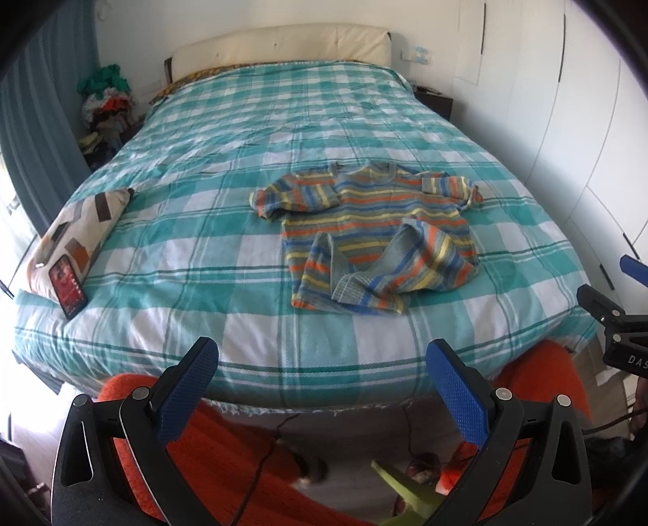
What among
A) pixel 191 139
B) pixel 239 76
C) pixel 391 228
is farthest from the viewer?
pixel 239 76

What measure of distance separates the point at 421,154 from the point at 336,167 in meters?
0.282

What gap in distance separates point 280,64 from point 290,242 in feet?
5.047

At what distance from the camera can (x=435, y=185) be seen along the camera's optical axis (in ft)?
1.721

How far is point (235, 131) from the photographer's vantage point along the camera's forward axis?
835 mm

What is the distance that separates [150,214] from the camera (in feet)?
1.694

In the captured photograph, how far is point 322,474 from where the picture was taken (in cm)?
53.3

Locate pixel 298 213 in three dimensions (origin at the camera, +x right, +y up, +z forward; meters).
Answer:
(-0.042, 0.107, 0.474)

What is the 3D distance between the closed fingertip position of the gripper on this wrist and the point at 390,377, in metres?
0.202

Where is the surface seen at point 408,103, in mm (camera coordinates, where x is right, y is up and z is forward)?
(459, 866, 1044)

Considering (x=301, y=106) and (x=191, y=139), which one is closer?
(x=191, y=139)

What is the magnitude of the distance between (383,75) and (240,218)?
1518 mm

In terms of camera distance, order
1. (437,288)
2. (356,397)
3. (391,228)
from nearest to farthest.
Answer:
(356,397) < (437,288) < (391,228)

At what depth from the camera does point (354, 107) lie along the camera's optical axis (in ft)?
3.208

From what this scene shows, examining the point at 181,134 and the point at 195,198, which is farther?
the point at 181,134

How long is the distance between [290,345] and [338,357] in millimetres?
62

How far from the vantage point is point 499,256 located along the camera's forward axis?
1.284 feet

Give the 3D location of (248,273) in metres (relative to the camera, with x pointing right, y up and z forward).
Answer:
(-0.116, -0.008, 0.391)

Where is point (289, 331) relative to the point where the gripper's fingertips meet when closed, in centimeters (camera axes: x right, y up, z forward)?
(-4.0, -4.8, 18.6)

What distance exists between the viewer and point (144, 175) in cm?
66.3

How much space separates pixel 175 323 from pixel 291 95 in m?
1.337

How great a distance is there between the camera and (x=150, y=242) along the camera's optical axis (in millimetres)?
448

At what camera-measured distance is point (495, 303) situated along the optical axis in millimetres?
329

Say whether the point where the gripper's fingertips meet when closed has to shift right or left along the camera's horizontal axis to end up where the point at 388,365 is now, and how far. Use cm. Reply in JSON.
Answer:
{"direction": "right", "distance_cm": 8.4}

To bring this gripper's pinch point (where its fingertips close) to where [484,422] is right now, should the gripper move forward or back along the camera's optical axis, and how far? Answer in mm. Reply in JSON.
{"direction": "back", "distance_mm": 75}

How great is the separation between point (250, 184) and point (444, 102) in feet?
5.709

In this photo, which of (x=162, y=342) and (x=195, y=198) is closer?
(x=162, y=342)
